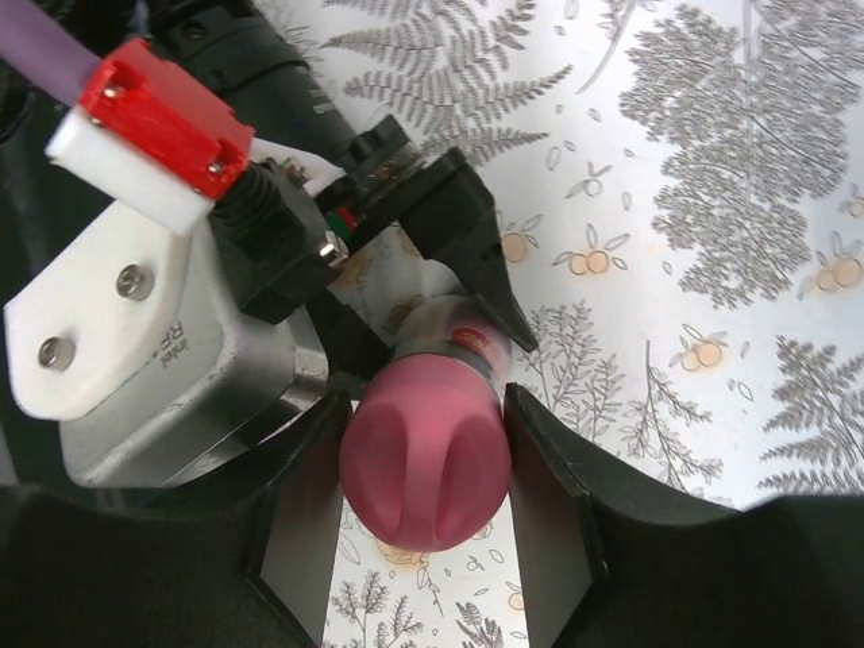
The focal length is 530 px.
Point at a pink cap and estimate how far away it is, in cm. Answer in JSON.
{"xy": [424, 455], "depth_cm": 11.6}
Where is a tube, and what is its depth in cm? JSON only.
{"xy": [37, 46], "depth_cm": 6.0}
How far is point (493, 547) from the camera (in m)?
0.260
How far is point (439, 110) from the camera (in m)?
0.233
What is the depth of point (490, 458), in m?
0.122
